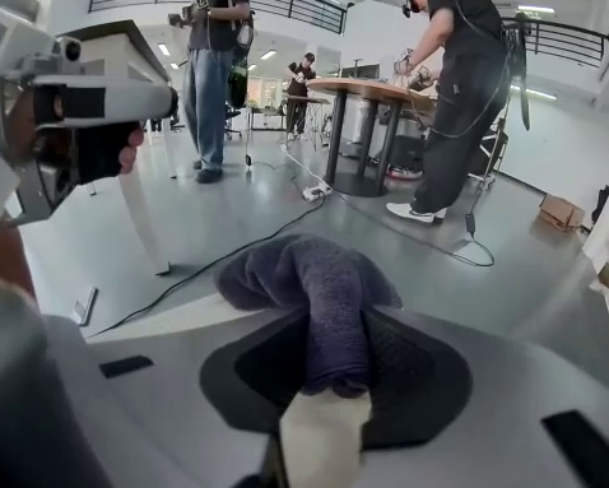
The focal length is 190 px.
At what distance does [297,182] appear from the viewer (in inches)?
56.72

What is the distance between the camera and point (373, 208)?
1182 millimetres

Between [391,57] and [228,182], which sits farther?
[391,57]

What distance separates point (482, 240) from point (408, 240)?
58.1cm

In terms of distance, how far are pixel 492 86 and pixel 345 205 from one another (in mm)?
1029

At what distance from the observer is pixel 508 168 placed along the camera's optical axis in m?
2.83

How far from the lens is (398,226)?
1016 mm

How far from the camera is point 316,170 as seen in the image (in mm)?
1755

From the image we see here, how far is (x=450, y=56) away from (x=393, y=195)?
1043 mm

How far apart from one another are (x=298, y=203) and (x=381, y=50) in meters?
4.15

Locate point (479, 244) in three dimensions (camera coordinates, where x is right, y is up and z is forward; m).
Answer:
(1.046, -0.044, 0.887)

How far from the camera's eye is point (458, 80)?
483 millimetres

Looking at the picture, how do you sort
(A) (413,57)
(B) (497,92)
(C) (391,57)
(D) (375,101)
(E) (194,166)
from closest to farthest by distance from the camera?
(B) (497,92)
(A) (413,57)
(D) (375,101)
(E) (194,166)
(C) (391,57)

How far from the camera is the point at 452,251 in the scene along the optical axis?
0.84 m

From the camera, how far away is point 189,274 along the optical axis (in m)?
0.67

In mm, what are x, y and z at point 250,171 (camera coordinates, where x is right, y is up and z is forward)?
(-495, 629, 1617)

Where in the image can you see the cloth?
[296, 270]

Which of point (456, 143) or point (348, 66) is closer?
point (456, 143)
